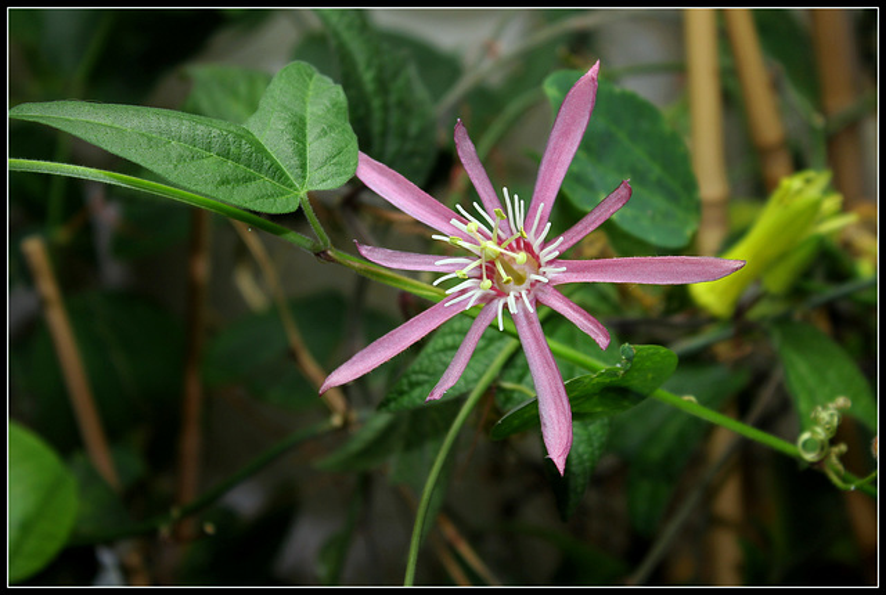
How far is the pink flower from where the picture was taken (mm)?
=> 225
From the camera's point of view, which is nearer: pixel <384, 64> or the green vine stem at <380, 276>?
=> green vine stem at <380, 276>
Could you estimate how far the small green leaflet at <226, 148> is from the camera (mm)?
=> 218
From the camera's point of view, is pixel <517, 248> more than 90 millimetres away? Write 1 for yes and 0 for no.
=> 1
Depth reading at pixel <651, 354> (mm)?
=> 224
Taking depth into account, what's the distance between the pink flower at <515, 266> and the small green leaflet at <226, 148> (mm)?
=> 67
